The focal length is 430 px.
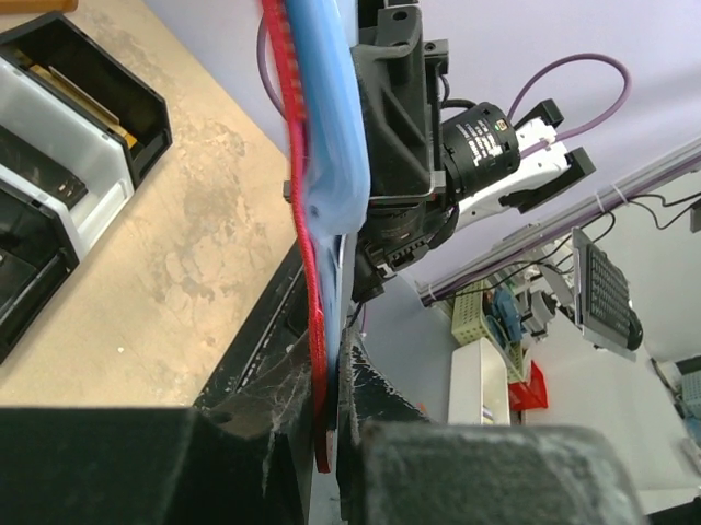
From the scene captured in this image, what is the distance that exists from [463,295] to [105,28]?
35.46 inches

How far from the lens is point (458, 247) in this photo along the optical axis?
941mm

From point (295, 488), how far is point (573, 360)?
3.641 meters

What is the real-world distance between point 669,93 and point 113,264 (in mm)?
859

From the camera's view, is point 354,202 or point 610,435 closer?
point 354,202

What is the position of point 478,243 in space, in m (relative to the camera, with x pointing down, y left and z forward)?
(-0.050, -0.265, 0.925)

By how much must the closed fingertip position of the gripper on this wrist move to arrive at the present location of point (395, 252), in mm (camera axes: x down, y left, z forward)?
(-36, -39, 184)

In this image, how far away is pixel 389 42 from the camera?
0.194 m

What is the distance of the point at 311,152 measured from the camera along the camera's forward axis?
3.31 inches

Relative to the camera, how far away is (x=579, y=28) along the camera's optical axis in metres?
0.659

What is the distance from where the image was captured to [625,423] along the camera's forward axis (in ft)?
8.511

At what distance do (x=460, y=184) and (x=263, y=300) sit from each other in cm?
41.0

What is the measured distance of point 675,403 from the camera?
8.461 ft

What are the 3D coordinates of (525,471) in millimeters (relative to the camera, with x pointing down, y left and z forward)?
(15, -12, 31)

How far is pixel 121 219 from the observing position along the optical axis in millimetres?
509

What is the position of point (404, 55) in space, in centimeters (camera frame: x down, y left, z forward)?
(-9.2, -2.1, 18.5)

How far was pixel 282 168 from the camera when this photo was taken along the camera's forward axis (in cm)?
82.6

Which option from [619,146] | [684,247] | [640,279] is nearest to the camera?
[619,146]

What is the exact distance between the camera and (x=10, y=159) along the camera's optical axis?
1.412 feet

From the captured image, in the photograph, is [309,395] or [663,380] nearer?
[309,395]

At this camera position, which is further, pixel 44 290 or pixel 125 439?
pixel 44 290

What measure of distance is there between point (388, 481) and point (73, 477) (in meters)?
0.022

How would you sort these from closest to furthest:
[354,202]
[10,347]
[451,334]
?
1. [354,202]
2. [10,347]
3. [451,334]

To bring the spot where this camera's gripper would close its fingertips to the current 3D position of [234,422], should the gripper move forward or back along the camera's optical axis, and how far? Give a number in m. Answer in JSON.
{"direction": "back", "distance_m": 0.080}

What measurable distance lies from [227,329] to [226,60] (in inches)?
21.41

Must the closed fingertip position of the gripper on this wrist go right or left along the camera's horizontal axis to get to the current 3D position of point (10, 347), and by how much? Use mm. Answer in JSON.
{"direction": "left", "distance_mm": 271}

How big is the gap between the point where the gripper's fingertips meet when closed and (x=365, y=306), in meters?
0.658
